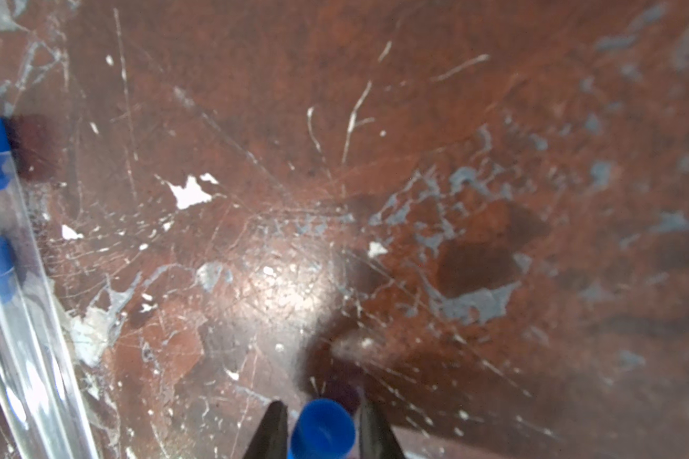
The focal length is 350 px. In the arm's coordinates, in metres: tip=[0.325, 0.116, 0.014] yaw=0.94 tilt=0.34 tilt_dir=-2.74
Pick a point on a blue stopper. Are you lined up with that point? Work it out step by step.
Blue stopper: pixel (320, 438)
Spot straight below the gripper: (326, 406)
Offset right in the picture ~ 0.000 m
Offset up in the picture ~ -0.006 m
Picture right, in the arm's axes = (cos(yaw), sin(yaw)) = (cos(0.94), sin(0.94)) = (0.590, 0.808)
Picture up, in the arm's axes = (-sin(yaw), cos(yaw)) = (-0.808, 0.590)
Move = offset right * picture right + offset up * picture up = 0.000 * (0.590, 0.808) + (-0.006) * (-0.808, 0.590) = (0.005, -0.004) m
New position = tip + move = (0.325, 0.116) + (0.005, -0.004) = (0.330, 0.112) m
Length of the move = sqrt(0.005**2 + (-0.004)**2) = 0.006 m
Lined up (within 0.02 m)? 0.006 < 0.02, so yes
